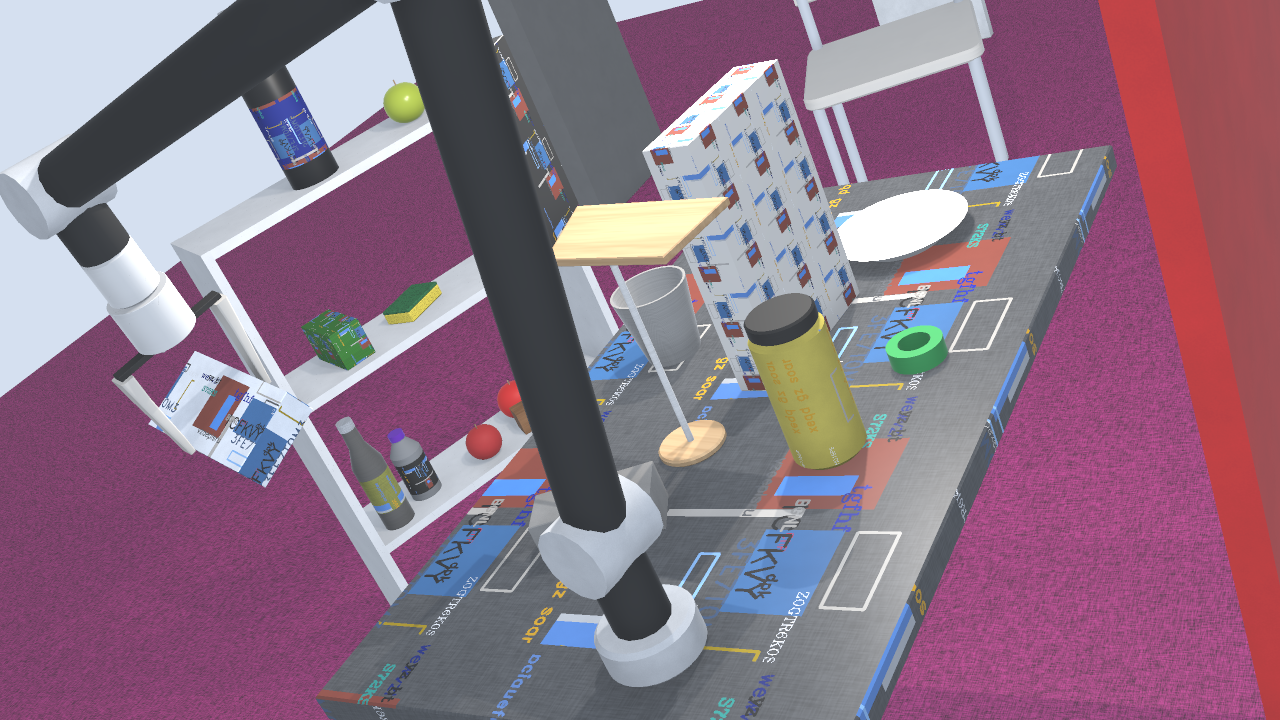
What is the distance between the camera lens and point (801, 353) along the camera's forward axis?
44.00 inches

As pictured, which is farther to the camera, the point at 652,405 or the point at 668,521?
the point at 652,405

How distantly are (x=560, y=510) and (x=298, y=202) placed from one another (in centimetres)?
142.8

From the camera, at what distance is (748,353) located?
131.5 cm

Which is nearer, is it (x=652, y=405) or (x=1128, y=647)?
(x=652, y=405)

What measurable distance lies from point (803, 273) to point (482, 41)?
0.646m

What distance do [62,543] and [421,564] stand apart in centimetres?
146.2

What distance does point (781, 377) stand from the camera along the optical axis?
1.131 meters

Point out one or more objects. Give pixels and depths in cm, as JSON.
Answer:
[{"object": "cup", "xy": [661, 314], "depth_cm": 141.8}, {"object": "box", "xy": [234, 417], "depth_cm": 128.3}]

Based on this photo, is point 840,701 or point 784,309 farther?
point 784,309

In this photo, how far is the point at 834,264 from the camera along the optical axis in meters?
1.394

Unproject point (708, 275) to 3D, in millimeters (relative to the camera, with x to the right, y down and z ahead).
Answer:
(66, -81, 1282)

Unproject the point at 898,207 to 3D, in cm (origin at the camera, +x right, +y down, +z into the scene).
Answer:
(29.9, -17.6, 154.7)

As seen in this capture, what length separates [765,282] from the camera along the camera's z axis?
1.294 meters

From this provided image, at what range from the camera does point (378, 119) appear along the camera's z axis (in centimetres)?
694.4

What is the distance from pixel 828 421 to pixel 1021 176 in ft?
1.745

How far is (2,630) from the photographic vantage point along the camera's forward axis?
3545mm

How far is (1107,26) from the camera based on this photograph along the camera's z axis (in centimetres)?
51.6
